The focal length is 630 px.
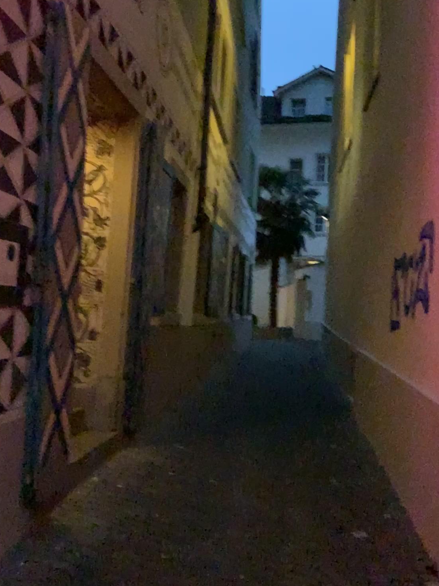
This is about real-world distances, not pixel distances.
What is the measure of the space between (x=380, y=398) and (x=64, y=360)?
2625 mm

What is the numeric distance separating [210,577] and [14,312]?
1.60 metres

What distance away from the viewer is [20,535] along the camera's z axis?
3176 millimetres

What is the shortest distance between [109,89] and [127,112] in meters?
0.37

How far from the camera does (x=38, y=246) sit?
3.29 metres

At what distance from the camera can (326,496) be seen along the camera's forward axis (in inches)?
166

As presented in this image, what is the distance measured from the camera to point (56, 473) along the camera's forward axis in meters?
3.51

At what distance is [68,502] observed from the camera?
12.4 feet

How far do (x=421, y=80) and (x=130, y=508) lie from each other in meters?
3.12

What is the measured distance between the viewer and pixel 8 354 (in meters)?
2.99

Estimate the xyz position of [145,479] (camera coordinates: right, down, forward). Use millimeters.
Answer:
(-524, 1311, 4445)

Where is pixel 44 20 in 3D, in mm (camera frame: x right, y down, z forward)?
(-885, -1374, 3150)

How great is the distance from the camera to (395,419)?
14.5ft

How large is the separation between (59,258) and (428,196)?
218 cm

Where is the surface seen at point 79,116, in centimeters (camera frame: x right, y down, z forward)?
(-77, -97, 344)

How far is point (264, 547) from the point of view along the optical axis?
11.2 ft

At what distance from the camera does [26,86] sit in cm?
305
